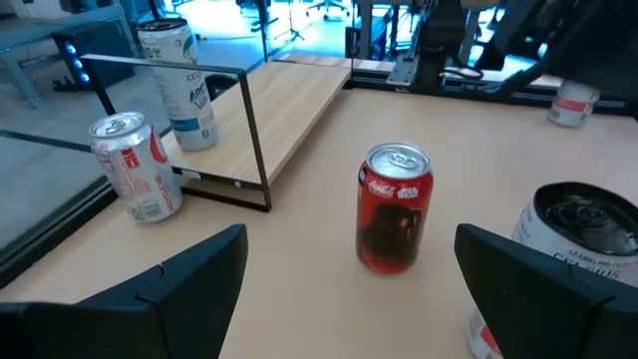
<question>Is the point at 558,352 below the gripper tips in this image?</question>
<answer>yes</answer>
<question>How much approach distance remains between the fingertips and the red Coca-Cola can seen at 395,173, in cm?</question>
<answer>16.2 cm</answer>
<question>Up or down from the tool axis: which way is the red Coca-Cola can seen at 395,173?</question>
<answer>down</answer>
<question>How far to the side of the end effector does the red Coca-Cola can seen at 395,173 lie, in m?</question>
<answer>right 0.051 m</answer>
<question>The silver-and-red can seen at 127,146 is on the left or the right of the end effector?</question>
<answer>left</answer>
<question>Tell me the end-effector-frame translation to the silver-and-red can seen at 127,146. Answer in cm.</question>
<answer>left 21.7 cm, down 2.3 cm and forward 23.5 cm</answer>
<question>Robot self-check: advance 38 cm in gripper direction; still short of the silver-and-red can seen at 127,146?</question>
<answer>no</answer>
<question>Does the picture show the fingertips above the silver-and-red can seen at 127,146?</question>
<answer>no</answer>
